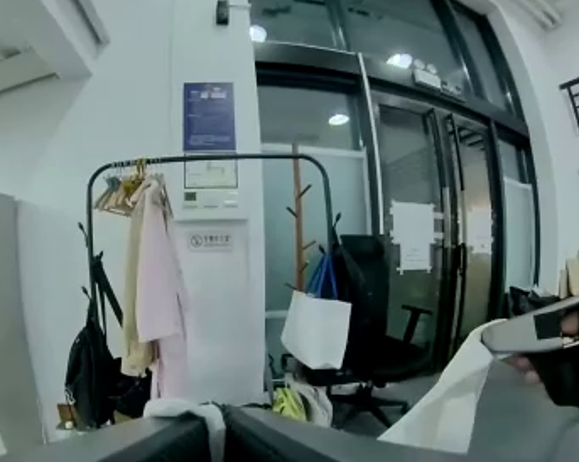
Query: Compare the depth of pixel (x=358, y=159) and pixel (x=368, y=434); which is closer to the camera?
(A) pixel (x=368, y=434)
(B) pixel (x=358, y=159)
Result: (A) pixel (x=368, y=434)
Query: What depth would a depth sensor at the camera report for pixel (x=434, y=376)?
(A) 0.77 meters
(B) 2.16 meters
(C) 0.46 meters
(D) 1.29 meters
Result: (B) 2.16 meters
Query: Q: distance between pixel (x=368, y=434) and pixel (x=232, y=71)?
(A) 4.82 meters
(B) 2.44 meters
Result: (B) 2.44 meters
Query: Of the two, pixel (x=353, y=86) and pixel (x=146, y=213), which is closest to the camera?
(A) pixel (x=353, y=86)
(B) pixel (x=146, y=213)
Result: (B) pixel (x=146, y=213)
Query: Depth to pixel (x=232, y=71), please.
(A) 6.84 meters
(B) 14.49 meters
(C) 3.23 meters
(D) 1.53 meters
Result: (D) 1.53 meters
